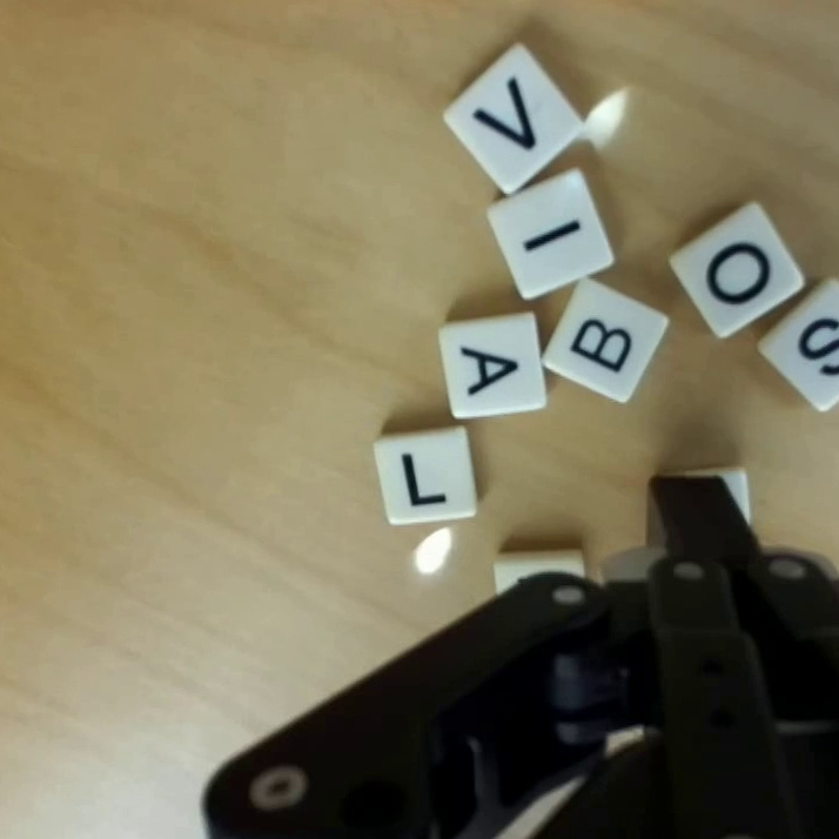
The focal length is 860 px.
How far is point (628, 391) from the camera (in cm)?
16.6
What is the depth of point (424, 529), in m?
0.18
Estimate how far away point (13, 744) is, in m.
0.20
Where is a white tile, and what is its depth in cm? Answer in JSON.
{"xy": [733, 266], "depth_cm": 15.8}
